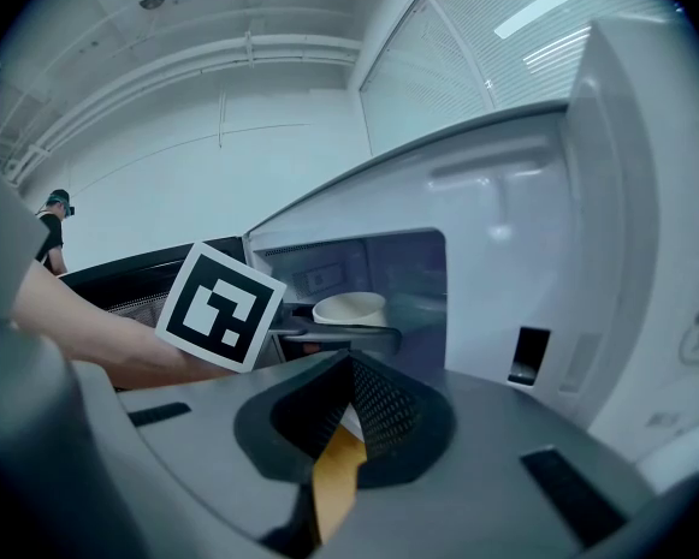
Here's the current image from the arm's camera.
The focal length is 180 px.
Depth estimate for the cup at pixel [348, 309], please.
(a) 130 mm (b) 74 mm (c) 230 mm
(c)
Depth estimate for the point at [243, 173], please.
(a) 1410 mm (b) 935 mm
(a)
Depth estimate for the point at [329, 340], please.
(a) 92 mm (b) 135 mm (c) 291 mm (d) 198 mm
(b)
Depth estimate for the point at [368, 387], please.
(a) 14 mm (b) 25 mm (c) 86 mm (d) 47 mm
(c)
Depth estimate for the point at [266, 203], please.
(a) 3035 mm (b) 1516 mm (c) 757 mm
(b)
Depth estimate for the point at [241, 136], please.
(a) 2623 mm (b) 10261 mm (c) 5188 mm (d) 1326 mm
(d)
